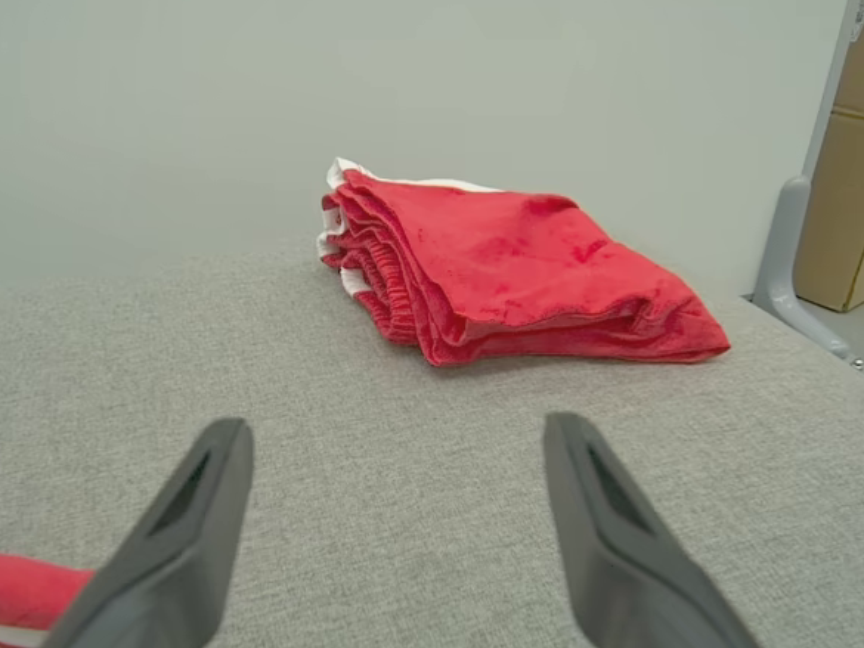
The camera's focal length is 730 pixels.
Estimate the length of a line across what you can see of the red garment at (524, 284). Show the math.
True span ≈ 21.1 cm
Opposite edges: (321, 253), (710, 313)
Span in pixels = sqrt((710 - 321)^2 + (313 - 253)^2) = 394 px
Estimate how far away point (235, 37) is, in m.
0.67
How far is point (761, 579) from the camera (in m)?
0.24
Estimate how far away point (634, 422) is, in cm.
30.0
